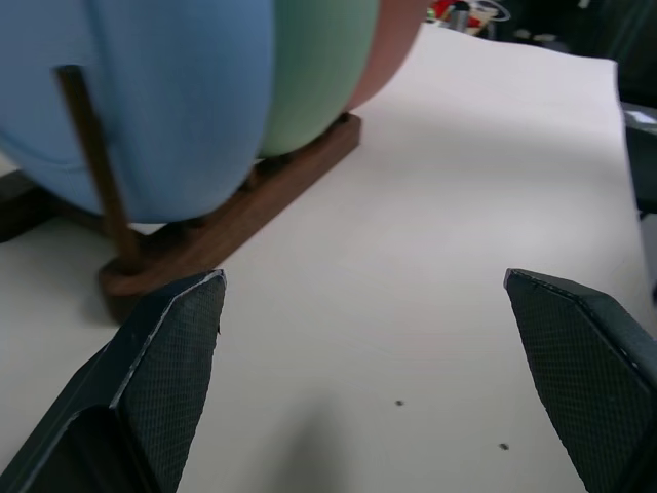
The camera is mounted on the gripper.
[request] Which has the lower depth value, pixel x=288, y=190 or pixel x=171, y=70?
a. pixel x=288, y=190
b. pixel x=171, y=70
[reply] b.
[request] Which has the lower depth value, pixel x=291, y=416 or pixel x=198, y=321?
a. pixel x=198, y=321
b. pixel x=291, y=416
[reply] a.
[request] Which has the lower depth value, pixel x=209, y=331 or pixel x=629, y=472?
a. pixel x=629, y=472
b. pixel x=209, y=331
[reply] a.
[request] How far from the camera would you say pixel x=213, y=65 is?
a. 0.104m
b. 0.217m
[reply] a.
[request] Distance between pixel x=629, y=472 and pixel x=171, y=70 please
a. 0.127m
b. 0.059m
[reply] a.
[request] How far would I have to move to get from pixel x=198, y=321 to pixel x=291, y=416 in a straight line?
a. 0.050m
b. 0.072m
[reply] b.
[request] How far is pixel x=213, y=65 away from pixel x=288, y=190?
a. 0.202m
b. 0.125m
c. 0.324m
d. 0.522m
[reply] b.
